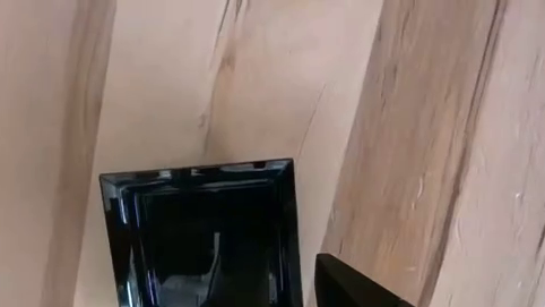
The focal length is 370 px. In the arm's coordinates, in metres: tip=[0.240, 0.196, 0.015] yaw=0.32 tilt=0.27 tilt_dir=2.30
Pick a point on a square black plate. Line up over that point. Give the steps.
Square black plate: at (204, 249)
Spot straight below the gripper: (296, 256)
Gap right in the image ≈ -0.031 m
Gap up in the image ≈ 0.002 m
Image right, in the arm's axes = (cos(yaw), sin(yaw)) = (cos(0.32), sin(0.32)) = (0.949, 0.315)
Image up, in the arm's axes = (-sin(yaw), cos(yaw)) = (-0.315, 0.949)
Move = gap right × image right + gap up × image up = -0.031 × (0.949, 0.315) + 0.002 × (-0.315, 0.949) = (-0.030, -0.008) m
Goal = tip + move = (0.240, 0.196) + (-0.030, -0.008) = (0.210, 0.188) m
Length of the move = √((-0.030)² + (-0.008)²) = 0.031 m
Lined up before the move (within 0.02 m)? 0.031 ≥ 0.02, so no
